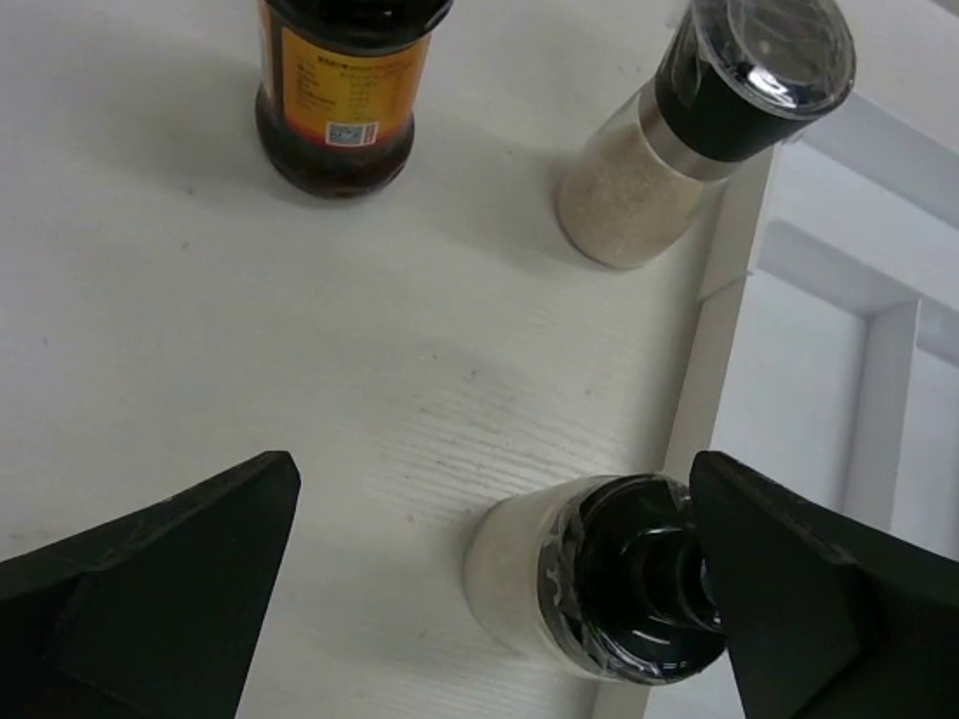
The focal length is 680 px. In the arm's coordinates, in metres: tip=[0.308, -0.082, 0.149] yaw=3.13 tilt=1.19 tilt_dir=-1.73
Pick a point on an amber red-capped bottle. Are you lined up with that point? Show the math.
Amber red-capped bottle: pixel (345, 26)
Going straight down, the gripper lands at: (388, 523)
Error right in the picture ≈ -0.039 m
Error up in the picture ≈ 0.132 m
Picture right, in the arm's axes = (cos(yaw), sin(yaw)) = (cos(3.13), sin(3.13)) = (-1.000, 0.012)
Picture up, in the arm's axes = (-sin(yaw), cos(yaw)) = (-0.012, -1.000)
Move = error right × picture right + error up × picture up = -0.039 × (-1.000, 0.012) + 0.132 × (-0.012, -1.000) = (0.037, -0.132) m
Goal = tip + move = (0.308, -0.082) + (0.037, -0.132) = (0.345, -0.214) m
Length of the move = √(0.037² + (-0.132)²) = 0.137 m
Lined up (within 0.02 m)? 0.137 ≥ 0.02, so no
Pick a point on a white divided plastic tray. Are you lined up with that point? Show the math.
White divided plastic tray: pixel (886, 352)
Going straight down, the gripper lands at: (388, 523)
Error right in the picture ≈ 0.252 m
Error up in the picture ≈ 0.093 m
Picture right, in the arm's axes = (cos(yaw), sin(yaw)) = (cos(3.13), sin(3.13)) = (-1.000, 0.012)
Picture up, in the arm's axes = (-sin(yaw), cos(yaw)) = (-0.012, -1.000)
Move = error right × picture right + error up × picture up = 0.252 × (-1.000, 0.012) + 0.093 × (-0.012, -1.000) = (-0.253, -0.090) m
Goal = tip + move = (0.308, -0.082) + (-0.253, -0.090) = (0.055, -0.172) m
Length of the move = √((-0.253)² + (-0.090)²) = 0.269 m
Lined up (within 0.02 m)? 0.269 ≥ 0.02, so no
